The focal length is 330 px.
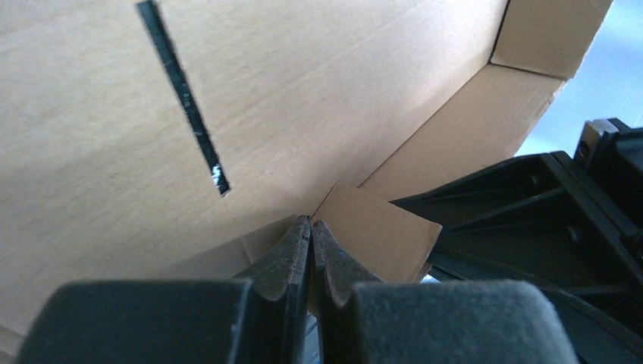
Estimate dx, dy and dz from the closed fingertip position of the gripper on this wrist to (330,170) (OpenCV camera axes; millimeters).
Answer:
(10, -25, 4)

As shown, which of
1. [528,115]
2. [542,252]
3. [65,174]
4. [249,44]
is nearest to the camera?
[65,174]

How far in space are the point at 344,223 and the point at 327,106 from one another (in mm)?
52

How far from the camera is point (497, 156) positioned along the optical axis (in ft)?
0.618

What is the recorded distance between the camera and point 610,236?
0.104 meters

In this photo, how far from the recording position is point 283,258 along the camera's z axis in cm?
9.3

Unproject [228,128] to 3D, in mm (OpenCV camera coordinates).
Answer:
(-26, -17, 99)

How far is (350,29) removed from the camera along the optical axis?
122mm

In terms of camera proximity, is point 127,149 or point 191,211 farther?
point 191,211

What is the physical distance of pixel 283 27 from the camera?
3.88 inches

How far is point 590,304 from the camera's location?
9.5cm

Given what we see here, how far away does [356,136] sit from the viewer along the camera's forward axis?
0.518ft

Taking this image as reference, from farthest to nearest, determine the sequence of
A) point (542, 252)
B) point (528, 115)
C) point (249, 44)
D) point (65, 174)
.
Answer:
point (528, 115) → point (542, 252) → point (249, 44) → point (65, 174)

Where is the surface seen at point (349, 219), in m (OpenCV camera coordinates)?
(0.015, 0.015, 0.148)

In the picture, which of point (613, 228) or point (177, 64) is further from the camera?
point (613, 228)

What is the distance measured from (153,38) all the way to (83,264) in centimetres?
5.8

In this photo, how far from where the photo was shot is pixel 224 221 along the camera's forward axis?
0.115 metres

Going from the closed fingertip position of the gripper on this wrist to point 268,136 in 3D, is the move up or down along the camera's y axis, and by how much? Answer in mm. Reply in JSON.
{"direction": "up", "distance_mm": 35}

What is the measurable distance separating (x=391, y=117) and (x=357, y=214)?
62 mm

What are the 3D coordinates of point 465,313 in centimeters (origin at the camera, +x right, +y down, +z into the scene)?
(1.5, 1.2, 3.2)

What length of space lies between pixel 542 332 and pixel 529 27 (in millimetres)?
281

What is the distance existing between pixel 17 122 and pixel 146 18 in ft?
0.106

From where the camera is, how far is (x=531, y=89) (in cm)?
23.4

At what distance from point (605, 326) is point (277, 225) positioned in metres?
0.111

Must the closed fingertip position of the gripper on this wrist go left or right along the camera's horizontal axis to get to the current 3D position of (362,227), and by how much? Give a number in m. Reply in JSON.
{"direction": "right", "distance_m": 0.023}

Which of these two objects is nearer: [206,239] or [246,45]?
[246,45]

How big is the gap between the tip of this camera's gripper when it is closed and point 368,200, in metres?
0.029
